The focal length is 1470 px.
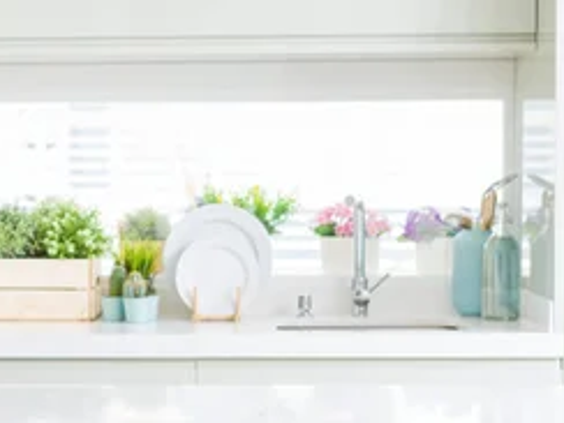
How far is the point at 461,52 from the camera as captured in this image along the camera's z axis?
3.37m

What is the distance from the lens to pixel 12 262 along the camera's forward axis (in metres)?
3.19

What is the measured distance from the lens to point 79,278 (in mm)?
3225

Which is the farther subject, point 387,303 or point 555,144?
point 387,303

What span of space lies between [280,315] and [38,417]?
2.10m

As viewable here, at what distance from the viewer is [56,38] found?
3200 millimetres

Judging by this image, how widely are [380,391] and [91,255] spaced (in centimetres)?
160

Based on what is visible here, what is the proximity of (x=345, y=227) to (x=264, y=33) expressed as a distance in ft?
2.03

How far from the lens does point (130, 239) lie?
3559 millimetres

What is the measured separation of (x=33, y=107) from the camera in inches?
142

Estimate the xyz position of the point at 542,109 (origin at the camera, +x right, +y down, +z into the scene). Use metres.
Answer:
(0.56, -0.22, 3.26)

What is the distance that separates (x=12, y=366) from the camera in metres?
2.98

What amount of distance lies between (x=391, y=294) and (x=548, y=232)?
1.96 feet

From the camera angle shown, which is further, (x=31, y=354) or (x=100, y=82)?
(x=100, y=82)

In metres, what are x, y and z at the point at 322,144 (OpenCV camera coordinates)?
(0.10, -0.17, 3.70)

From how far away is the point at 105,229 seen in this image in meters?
3.51

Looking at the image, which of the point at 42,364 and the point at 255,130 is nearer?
the point at 42,364

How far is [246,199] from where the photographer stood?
11.8 ft

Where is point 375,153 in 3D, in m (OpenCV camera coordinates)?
(0.23, -0.14, 3.71)

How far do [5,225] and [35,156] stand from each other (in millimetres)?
413

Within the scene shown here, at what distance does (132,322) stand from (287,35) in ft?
2.35
